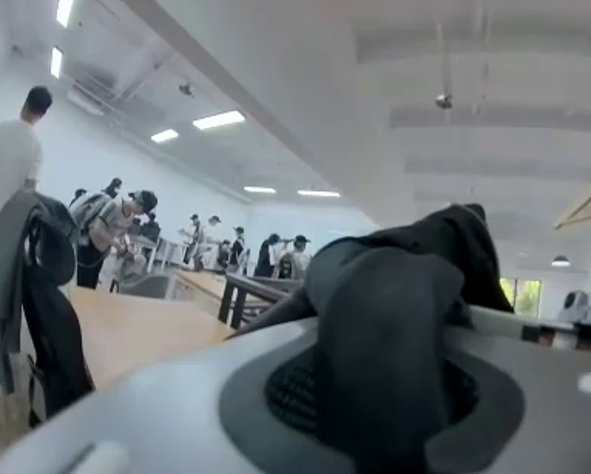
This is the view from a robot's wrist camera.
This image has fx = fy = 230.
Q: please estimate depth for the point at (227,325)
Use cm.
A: 169.2
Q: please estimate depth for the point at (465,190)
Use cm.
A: 428.7
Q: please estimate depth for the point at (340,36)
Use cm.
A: 185.5
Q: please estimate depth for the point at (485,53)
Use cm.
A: 133.3
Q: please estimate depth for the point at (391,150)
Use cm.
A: 372.2
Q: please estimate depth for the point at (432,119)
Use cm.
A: 284.3
